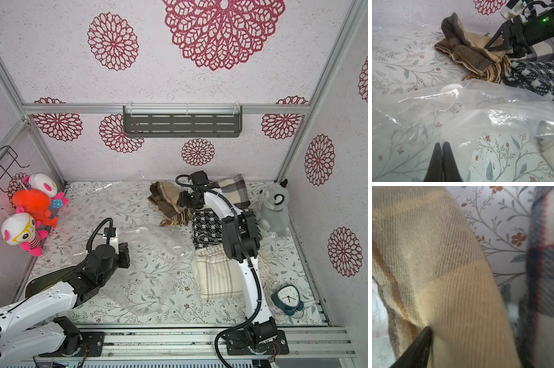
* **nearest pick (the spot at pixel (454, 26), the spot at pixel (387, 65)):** The spot at pixel (387, 65).
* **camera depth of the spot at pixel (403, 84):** 24.2cm.
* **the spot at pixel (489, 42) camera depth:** 31.5cm.
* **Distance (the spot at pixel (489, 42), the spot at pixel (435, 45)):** 18.3cm.
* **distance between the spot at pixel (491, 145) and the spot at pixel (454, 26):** 30.8cm.
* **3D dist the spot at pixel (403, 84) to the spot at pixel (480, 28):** 47.2cm.
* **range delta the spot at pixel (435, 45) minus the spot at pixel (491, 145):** 12.9cm.
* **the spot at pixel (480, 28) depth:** 53.8cm.
